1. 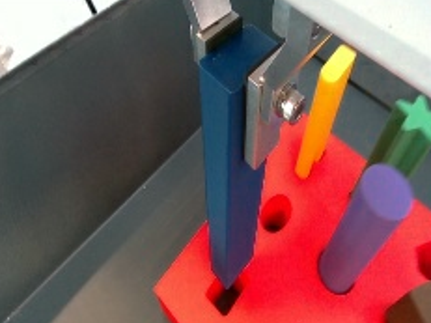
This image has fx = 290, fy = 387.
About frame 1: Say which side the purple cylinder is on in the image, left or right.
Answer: right
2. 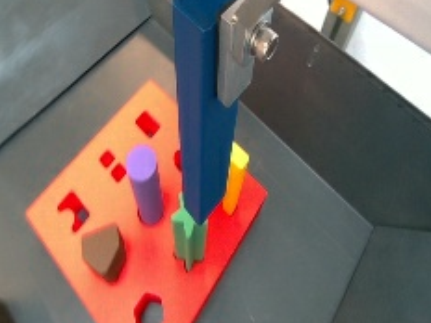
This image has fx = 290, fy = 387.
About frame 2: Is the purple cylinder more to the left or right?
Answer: left
